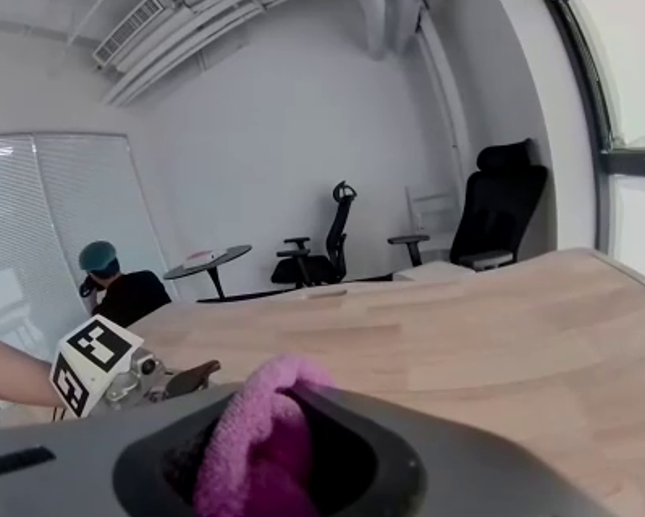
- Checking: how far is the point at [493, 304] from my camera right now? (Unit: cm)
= 38.7
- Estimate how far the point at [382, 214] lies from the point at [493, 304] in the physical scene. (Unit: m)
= 1.745
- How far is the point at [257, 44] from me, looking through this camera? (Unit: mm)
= 1794
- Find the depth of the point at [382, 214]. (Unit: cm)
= 206.0
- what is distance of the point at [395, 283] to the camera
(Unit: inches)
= 22.7
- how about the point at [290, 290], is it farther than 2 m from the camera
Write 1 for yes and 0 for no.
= 1
